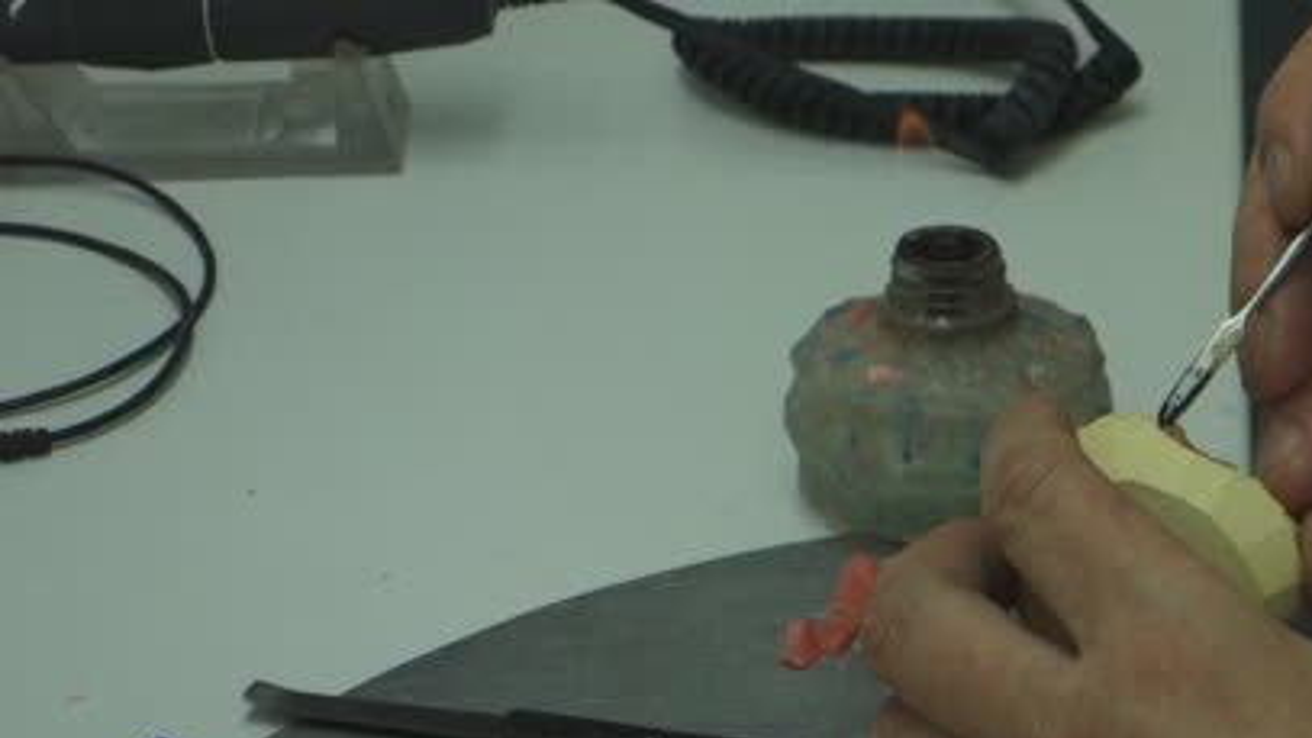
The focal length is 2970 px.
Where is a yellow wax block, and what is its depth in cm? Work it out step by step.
Pixel: (1204, 507)
Endpoints: (1097, 420), (1297, 584)
Size in the image = √((1297 − 1097)² + (584 − 420)²) = 259 px
Physical size ≈ 5.3 cm
Distance from the camera = focal length × physical size / size in the image = 2970 × 5.3 / 259 = 60.8 cm
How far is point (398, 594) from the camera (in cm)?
71.7
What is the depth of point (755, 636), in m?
0.699
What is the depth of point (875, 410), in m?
0.713
